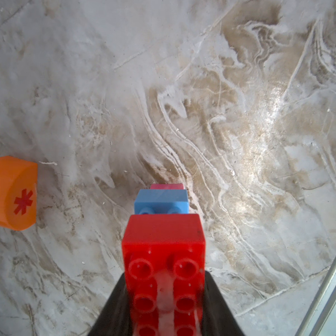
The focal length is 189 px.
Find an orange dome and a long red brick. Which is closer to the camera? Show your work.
Orange dome: at (2, 193), depth ≈ 15.9 cm
Long red brick: at (163, 241), depth ≈ 7.0 cm
Depths: 7.0 < 15.9
Closer to the camera: long red brick
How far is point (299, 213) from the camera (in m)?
0.19
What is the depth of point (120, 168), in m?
0.18
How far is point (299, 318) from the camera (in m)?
0.22
